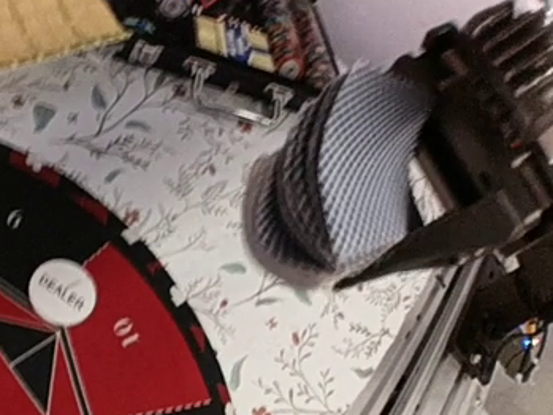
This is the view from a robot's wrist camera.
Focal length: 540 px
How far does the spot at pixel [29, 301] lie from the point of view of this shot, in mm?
327 millimeters
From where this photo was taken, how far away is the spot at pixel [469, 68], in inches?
8.4 inches
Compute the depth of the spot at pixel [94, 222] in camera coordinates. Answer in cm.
38.8 centimeters
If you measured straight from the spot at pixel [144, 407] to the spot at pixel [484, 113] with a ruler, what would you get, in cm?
27.3 centimeters
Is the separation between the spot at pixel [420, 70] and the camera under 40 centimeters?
Yes
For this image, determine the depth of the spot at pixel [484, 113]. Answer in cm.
20.8 centimeters
